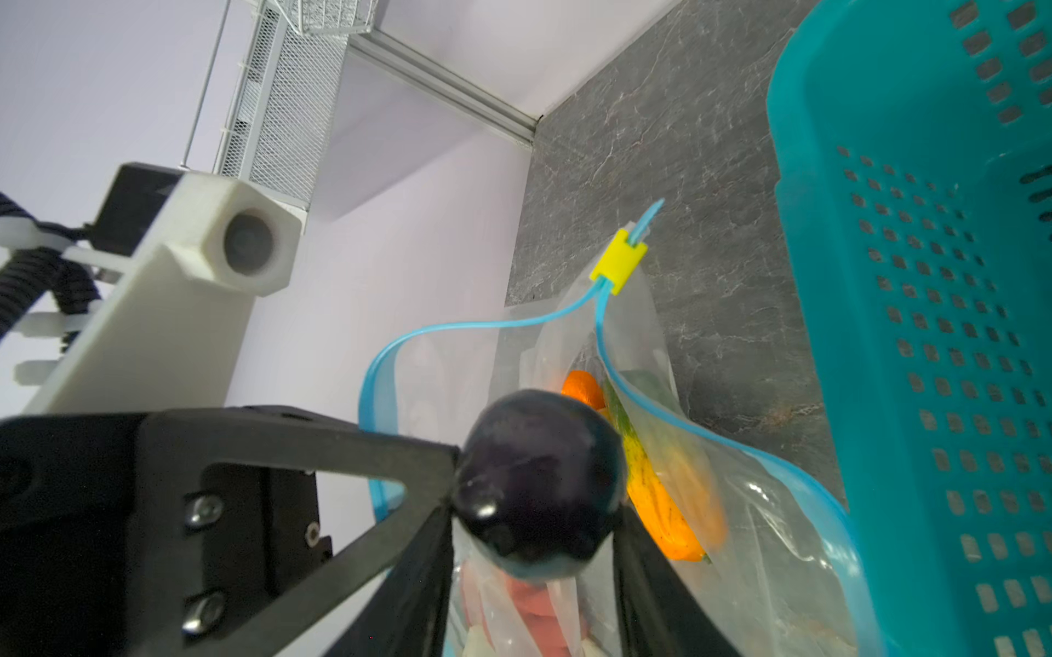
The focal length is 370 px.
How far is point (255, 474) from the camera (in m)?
0.11
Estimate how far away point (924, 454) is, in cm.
10.3
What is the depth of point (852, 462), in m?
0.11
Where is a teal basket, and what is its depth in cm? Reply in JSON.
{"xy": [911, 99], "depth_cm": 15.0}
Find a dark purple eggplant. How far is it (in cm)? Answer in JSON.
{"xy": [538, 482], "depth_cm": 7.7}
